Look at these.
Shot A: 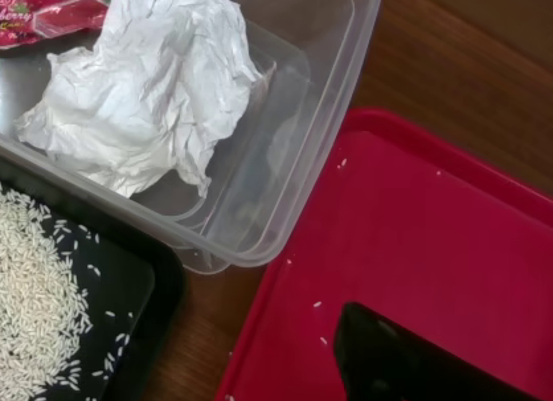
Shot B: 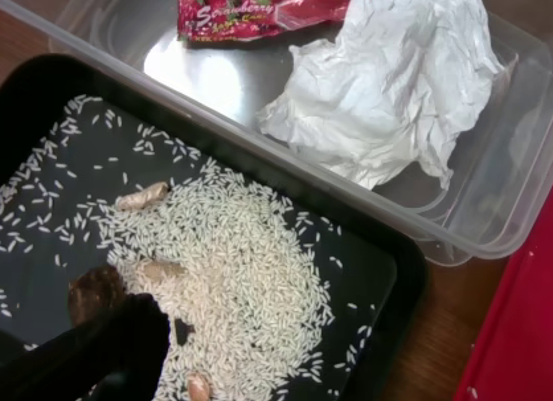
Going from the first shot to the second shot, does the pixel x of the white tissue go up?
yes
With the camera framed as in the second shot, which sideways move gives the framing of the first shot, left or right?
right
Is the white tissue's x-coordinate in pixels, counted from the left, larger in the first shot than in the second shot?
no
